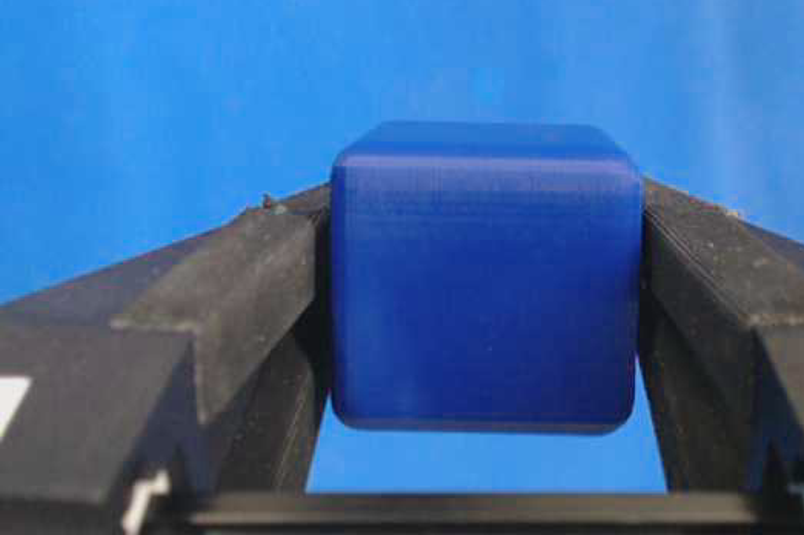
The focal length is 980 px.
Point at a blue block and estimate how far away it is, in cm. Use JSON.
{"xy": [485, 274], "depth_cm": 13.1}
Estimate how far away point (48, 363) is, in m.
0.091
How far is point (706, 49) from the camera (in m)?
0.341
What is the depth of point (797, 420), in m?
0.088
